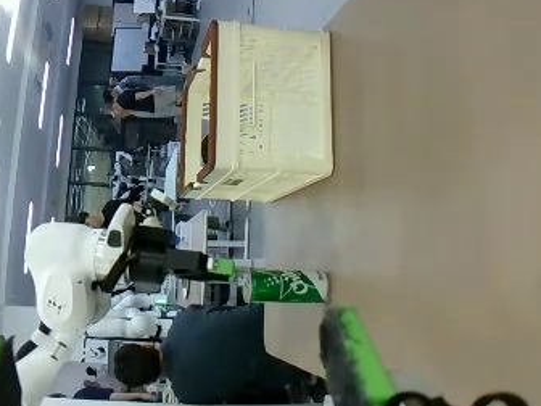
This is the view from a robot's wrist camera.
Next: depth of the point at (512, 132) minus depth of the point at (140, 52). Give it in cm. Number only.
-436.0
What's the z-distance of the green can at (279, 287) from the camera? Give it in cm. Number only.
93.2
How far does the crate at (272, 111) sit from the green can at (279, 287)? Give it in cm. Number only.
28.4
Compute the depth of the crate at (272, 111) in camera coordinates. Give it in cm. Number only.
92.3
